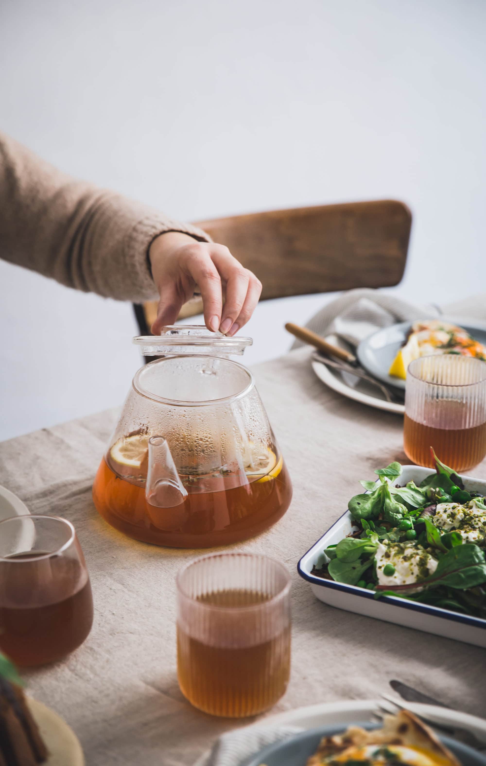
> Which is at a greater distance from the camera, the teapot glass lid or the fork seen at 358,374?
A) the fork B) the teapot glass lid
A)
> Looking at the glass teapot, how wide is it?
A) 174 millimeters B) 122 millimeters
A)
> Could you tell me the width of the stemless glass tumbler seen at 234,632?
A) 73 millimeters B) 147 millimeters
A)
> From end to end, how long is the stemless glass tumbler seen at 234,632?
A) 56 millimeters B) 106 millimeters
B)
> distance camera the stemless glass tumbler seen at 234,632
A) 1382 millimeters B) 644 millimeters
B)
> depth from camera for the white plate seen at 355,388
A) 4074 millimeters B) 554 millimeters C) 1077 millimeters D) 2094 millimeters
C)
